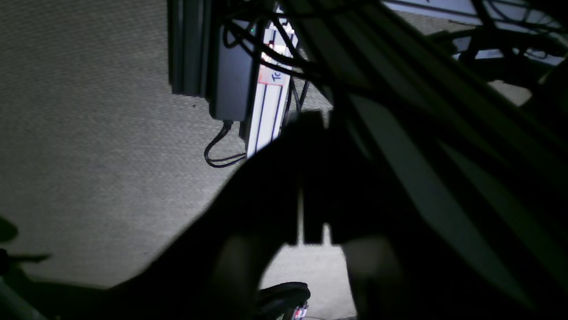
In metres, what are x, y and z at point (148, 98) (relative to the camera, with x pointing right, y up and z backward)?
(-0.266, 0.122, -0.641)

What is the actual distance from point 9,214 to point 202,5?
2.290 ft

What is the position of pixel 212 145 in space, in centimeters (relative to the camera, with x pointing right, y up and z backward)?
(-16.0, 3.3, -72.8)

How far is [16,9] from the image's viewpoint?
1.739ft

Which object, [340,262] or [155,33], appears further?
[340,262]

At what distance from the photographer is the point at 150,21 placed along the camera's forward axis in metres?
0.56

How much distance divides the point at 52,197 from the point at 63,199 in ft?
0.07

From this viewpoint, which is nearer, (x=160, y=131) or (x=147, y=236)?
(x=160, y=131)

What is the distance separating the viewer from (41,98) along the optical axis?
0.62 m

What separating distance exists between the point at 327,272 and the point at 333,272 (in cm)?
2.6

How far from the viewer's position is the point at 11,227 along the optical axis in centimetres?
81.3

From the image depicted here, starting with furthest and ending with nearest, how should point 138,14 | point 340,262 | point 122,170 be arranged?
point 340,262
point 122,170
point 138,14

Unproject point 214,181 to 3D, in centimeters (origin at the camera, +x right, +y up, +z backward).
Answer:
(-17.1, -5.5, -79.5)

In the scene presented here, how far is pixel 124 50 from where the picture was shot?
1.908ft

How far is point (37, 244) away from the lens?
858 millimetres

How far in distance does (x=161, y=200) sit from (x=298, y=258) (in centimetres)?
51.6

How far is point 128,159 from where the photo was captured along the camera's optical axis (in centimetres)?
72.5

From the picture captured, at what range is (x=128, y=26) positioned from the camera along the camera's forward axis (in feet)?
1.83

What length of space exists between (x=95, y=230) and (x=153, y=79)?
0.47 metres

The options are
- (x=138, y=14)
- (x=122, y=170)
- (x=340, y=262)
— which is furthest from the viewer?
(x=340, y=262)

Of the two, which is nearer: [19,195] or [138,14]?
[138,14]

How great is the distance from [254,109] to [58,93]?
0.36m

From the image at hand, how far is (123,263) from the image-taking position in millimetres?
947
